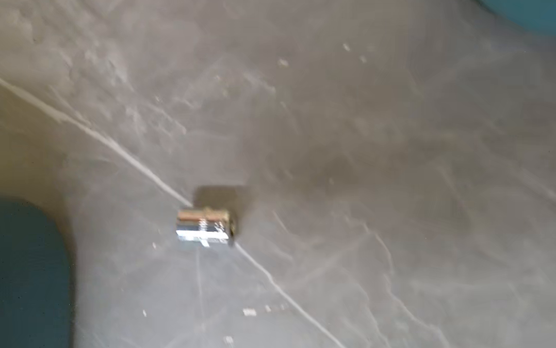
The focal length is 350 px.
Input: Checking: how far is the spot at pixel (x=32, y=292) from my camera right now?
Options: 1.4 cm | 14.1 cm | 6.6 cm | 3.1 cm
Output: 14.1 cm
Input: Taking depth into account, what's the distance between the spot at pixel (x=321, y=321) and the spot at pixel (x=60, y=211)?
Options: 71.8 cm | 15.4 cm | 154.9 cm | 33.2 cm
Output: 15.4 cm
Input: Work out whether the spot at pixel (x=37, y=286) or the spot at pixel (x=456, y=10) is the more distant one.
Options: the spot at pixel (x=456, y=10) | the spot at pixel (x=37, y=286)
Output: the spot at pixel (x=456, y=10)
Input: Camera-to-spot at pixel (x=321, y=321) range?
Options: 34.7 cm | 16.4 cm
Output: 16.4 cm
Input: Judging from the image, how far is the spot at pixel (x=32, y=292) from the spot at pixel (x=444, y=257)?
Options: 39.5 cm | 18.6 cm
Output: 18.6 cm
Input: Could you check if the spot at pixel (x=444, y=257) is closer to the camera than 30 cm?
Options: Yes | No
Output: Yes
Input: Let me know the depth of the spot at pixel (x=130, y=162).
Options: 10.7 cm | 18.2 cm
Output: 18.2 cm
